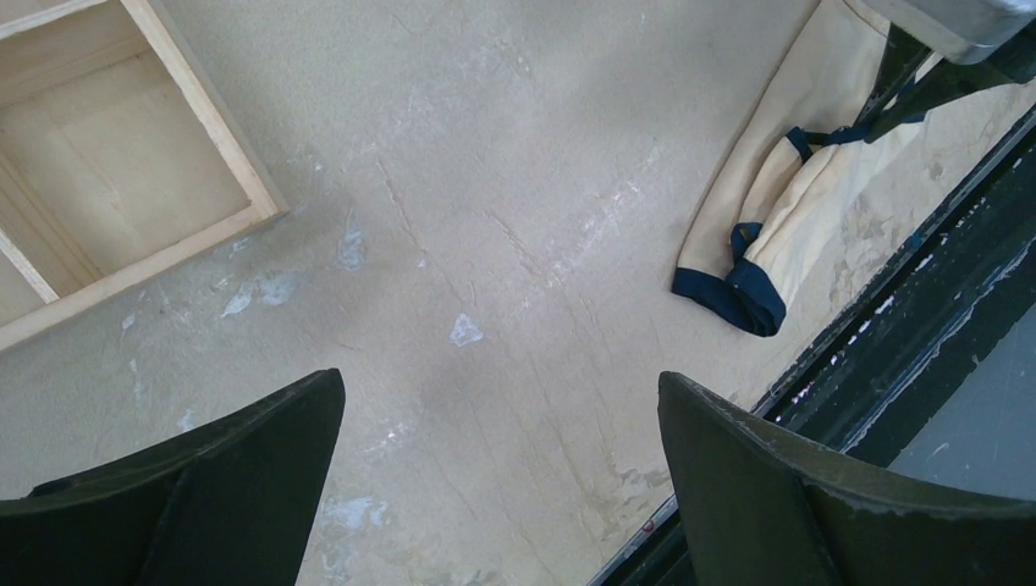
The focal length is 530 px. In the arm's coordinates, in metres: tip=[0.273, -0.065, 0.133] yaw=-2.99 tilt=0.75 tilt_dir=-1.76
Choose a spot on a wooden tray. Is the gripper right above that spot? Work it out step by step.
Wooden tray: pixel (134, 183)
Where the gripper would land: (433, 310)
Gap right in the picture: about -0.123 m
Gap up in the picture: about 0.059 m
Picture right, in the arm's axes = (cos(yaw), sin(yaw)) = (cos(-2.99), sin(-2.99)) = (-0.989, -0.151)
Picture up, in the arm's axes = (-sin(yaw), cos(yaw)) = (0.151, -0.989)
Move = gap right * picture right + gap up * picture up = -0.123 * (-0.989, -0.151) + 0.059 * (0.151, -0.989) = (0.131, -0.040) m
Goal = tip + move = (0.273, -0.065) + (0.131, -0.040) = (0.404, -0.105) m
Length of the move = sqrt(0.131^2 + (-0.040)^2) = 0.137 m
Lined up (within 0.02 m)? 0.137 >= 0.02, so no
